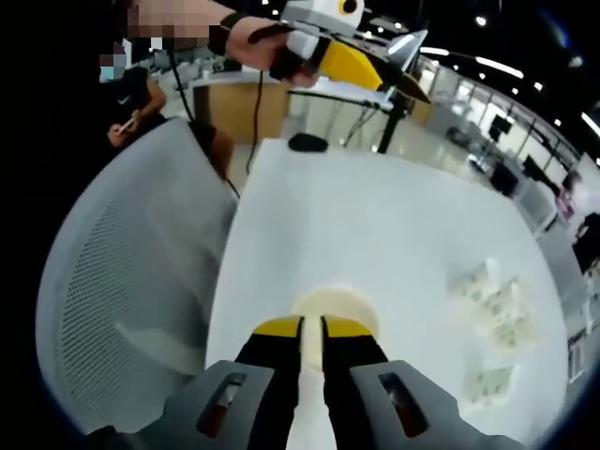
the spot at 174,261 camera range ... 7.9 inches
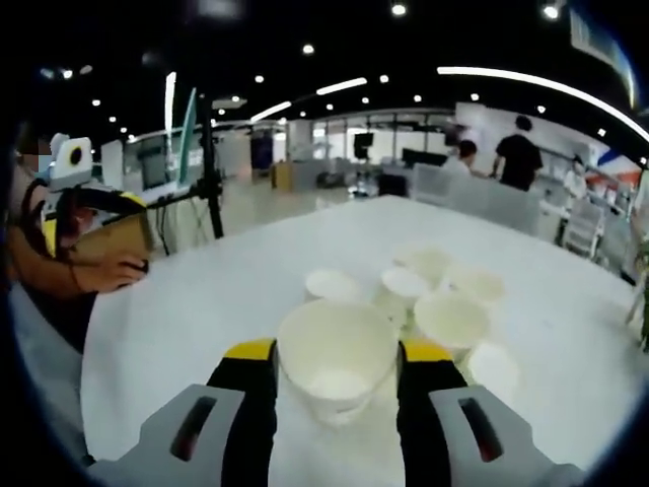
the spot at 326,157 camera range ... 221.7 inches
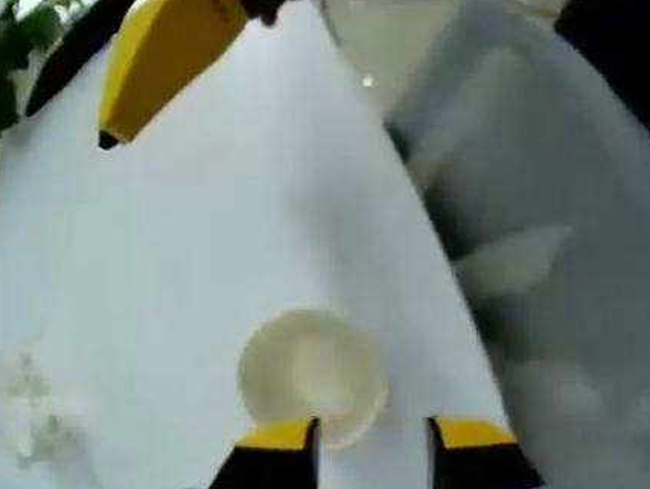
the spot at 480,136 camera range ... 10.1 inches
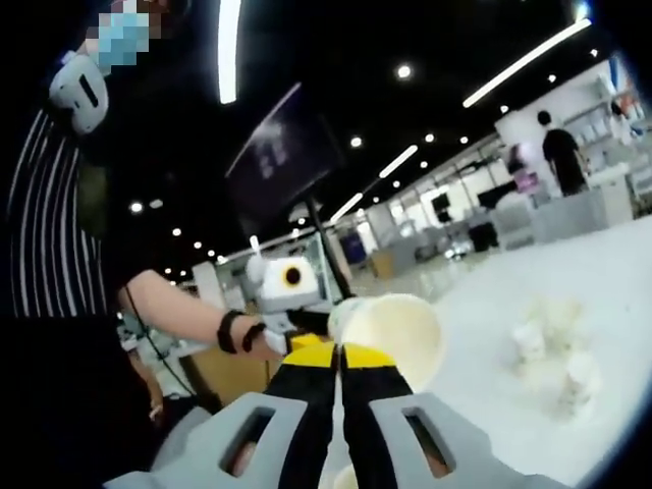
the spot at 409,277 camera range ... 197.4 inches
